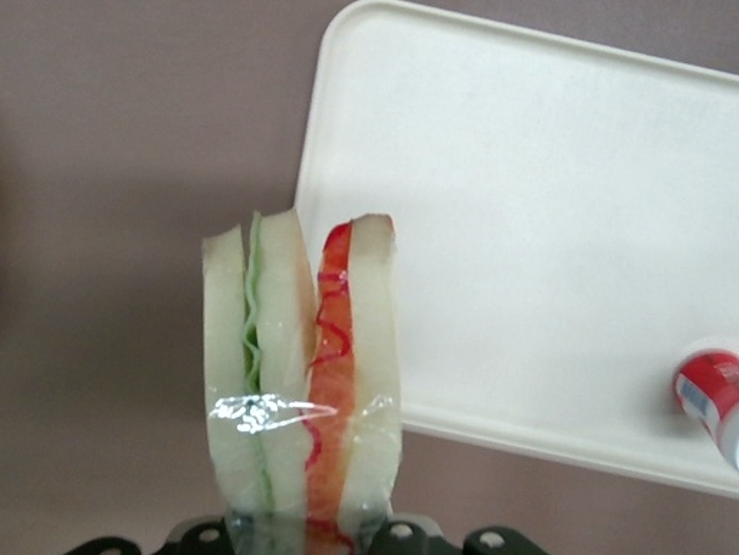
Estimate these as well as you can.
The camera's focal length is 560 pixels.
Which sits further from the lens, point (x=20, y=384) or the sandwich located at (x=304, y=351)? point (x=20, y=384)
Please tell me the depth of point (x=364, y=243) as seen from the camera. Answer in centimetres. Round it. ~17 centimetres
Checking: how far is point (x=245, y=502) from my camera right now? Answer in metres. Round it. ~0.13 metres
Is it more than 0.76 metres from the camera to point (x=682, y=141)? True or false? false
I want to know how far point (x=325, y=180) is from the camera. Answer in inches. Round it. ~14 inches
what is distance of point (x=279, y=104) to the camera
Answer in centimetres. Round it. ~35 centimetres
